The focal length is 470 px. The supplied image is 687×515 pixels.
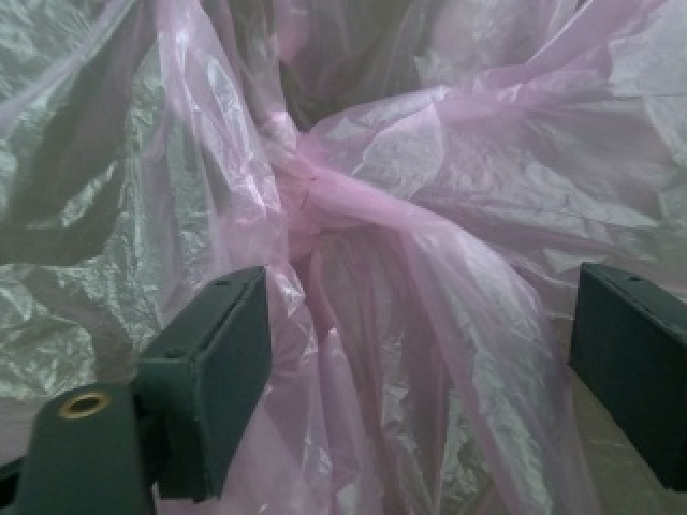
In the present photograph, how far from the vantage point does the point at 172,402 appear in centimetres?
7.2

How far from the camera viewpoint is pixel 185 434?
0.073 metres

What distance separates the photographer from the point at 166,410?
72 mm

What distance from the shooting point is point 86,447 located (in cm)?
5.9

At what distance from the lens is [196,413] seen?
2.84 inches

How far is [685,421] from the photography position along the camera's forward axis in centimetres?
6.8

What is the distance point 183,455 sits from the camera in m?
0.074

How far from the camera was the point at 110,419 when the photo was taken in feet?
0.210
